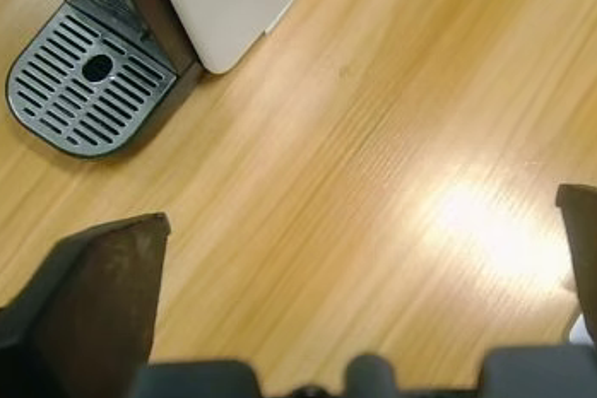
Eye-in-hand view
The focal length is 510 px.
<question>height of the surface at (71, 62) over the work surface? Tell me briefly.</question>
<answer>It's 2.6 centimeters up.</answer>
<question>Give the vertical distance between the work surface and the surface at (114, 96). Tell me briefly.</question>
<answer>Its height is 2.5 centimeters.</answer>
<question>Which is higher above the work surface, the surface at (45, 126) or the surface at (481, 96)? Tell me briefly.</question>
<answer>It's the surface at (45, 126).</answer>
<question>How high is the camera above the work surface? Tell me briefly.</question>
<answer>It's 32.1 centimeters up.</answer>
